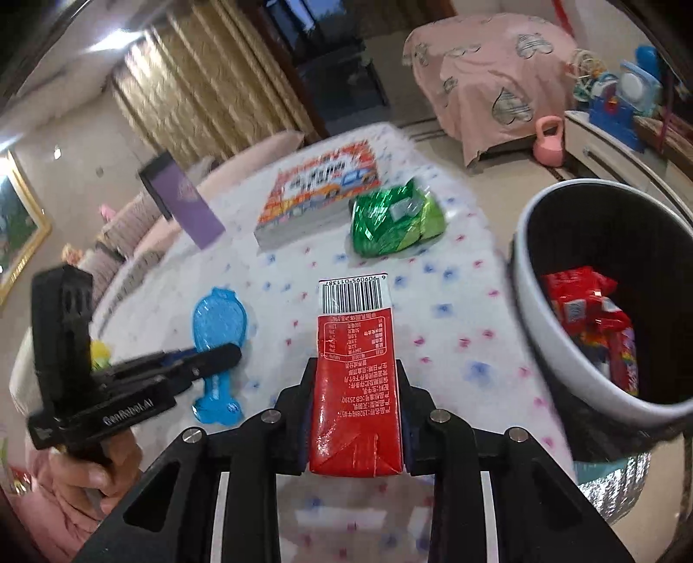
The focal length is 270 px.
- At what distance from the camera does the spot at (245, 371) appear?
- approximately 21.0 centimetres
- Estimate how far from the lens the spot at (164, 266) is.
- approximately 48.3 centimetres
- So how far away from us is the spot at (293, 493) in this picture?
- approximately 13.0 centimetres
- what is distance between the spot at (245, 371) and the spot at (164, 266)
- approximately 44.5 centimetres
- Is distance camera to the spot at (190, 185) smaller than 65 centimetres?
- yes
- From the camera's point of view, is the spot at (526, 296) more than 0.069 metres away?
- yes
